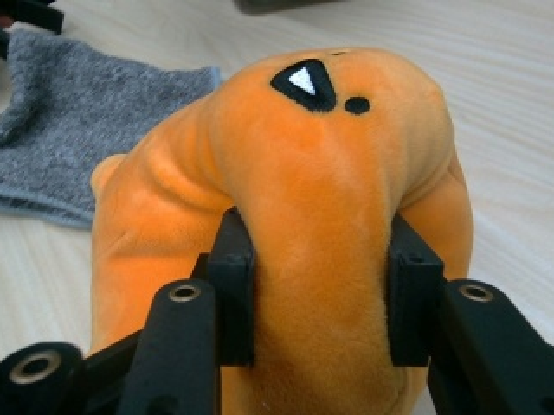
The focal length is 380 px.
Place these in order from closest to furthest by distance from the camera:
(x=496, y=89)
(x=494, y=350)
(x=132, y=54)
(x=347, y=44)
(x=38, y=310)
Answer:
(x=494, y=350) → (x=38, y=310) → (x=496, y=89) → (x=347, y=44) → (x=132, y=54)

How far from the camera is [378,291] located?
3.04 inches

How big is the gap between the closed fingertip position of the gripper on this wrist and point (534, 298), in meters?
0.120

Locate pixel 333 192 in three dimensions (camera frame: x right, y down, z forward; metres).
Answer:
(0.011, -0.003, 0.076)

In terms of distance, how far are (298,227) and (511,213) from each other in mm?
159

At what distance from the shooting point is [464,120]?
0.747 ft

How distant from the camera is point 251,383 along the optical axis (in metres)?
0.081

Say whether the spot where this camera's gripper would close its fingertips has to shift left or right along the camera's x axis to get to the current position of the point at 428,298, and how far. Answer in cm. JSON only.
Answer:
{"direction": "right", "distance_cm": 2.2}

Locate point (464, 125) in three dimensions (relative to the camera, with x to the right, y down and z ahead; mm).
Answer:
(113, -49, 225)

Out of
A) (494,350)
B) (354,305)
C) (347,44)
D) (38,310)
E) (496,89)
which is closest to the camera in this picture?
(494,350)

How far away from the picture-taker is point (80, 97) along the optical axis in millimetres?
266

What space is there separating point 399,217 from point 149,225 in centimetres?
6.8

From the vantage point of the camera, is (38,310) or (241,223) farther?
(38,310)

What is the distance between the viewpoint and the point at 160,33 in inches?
13.83

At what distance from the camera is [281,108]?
0.083 metres

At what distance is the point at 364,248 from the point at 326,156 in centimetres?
2.0

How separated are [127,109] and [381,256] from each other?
0.749 ft

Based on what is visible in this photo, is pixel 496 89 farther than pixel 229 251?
Yes

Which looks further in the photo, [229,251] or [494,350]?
[229,251]

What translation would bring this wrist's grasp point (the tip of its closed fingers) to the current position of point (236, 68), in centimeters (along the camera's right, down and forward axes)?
(-4.0, -12.0, 18.7)

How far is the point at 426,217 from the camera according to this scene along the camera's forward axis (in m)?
0.105

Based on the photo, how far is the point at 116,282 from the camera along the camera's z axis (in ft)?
0.361

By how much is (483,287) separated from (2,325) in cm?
23.1

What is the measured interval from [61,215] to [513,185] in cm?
25.8

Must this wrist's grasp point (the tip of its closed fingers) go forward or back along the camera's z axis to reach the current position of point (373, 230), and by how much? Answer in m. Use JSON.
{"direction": "back", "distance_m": 0.035}

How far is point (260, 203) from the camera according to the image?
79 mm

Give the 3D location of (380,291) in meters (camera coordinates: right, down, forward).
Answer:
(0.021, 0.017, 0.077)
